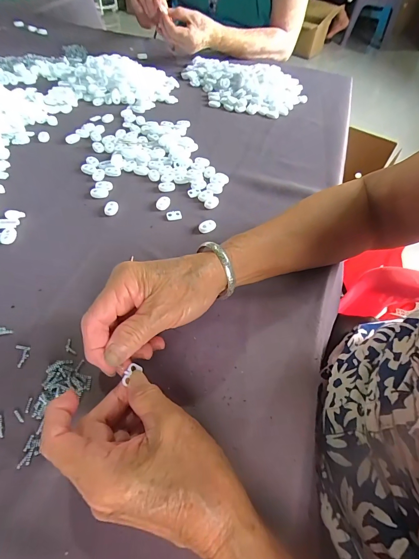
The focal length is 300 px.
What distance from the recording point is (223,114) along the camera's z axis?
0.559 metres

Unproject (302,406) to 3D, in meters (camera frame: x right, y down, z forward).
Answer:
(0.081, 0.110, 0.263)

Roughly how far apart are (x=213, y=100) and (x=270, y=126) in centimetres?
12.4

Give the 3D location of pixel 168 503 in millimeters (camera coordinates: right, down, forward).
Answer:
(-22, 121, 165)

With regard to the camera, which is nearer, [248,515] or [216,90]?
[248,515]

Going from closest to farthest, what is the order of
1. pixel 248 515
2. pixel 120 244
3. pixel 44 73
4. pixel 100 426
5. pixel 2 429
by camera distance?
pixel 248 515, pixel 100 426, pixel 2 429, pixel 120 244, pixel 44 73

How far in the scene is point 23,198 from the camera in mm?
388

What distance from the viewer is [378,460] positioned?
24.3 centimetres

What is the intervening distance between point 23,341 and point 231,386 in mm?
193

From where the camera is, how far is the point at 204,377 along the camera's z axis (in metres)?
0.271

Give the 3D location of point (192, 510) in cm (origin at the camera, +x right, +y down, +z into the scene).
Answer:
(-0.9, 12.4, 16.3)

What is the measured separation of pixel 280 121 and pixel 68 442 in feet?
1.914

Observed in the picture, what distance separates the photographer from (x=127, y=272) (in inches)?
9.11

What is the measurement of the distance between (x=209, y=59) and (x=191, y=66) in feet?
0.151

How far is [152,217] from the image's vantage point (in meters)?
0.386

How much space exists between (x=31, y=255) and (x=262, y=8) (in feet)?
2.901

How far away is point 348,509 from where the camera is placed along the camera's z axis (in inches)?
10.04

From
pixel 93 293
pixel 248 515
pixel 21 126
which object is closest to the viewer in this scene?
pixel 248 515

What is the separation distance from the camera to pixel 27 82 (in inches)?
22.66

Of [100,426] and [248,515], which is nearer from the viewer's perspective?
[248,515]

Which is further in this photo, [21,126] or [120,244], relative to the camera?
[21,126]

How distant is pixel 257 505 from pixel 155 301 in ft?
0.521

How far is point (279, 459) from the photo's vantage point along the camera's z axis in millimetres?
233
